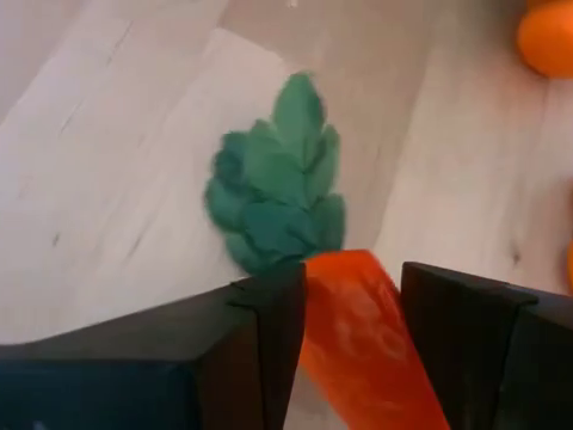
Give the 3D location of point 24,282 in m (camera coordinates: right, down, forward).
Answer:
(-0.080, 0.021, 0.122)

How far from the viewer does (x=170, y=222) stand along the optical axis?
136mm

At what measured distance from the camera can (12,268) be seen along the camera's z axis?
12.3cm

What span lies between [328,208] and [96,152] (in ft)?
0.274

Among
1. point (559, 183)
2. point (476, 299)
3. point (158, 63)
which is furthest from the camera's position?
point (559, 183)

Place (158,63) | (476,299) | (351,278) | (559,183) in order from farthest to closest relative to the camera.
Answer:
(559,183) > (158,63) > (351,278) > (476,299)

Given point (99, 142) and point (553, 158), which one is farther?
point (553, 158)

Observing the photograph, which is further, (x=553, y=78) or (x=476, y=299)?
(x=553, y=78)

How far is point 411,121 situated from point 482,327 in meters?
0.118

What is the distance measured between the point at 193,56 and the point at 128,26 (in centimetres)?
2.6

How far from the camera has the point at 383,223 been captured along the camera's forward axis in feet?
0.497

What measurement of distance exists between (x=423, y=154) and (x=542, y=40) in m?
0.088

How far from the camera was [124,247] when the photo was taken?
0.131 meters

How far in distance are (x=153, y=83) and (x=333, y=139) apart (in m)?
0.072

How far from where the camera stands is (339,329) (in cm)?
10.1

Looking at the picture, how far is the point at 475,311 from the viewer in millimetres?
71

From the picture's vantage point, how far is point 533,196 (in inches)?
6.71

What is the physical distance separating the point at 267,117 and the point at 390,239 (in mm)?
68

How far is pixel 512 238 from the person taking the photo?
0.162 m

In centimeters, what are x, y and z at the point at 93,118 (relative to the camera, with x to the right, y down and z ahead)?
(-6.7, -3.4, 14.0)

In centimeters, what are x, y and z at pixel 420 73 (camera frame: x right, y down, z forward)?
(6.3, -6.6, 17.6)

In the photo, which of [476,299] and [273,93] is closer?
[476,299]

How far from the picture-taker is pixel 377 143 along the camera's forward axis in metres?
0.161
